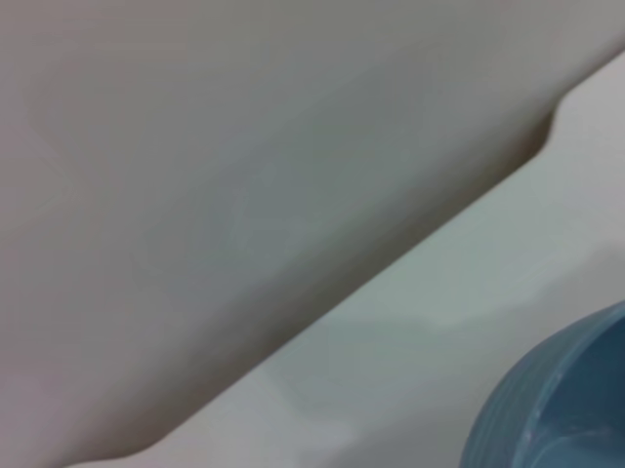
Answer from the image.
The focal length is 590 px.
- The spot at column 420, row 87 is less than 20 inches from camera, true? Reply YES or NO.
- YES.
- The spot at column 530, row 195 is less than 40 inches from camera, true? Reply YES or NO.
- YES.
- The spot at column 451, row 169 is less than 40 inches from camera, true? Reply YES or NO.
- YES.
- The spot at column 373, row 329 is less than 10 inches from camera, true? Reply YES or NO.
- NO.
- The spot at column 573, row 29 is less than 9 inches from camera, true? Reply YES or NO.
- NO.
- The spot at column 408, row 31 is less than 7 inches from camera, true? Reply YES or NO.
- NO.
